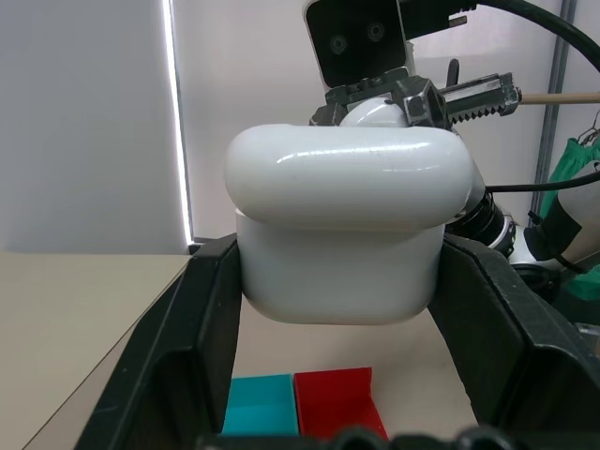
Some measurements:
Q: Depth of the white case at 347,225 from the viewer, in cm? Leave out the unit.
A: 7.8
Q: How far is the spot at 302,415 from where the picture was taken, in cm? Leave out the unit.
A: 31.2
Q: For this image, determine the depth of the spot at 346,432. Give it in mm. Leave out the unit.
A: 49
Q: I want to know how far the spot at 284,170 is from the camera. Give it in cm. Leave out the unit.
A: 7.3
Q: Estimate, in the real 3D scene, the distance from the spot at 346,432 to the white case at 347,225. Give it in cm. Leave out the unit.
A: 4.0
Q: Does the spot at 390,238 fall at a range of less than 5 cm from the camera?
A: nope
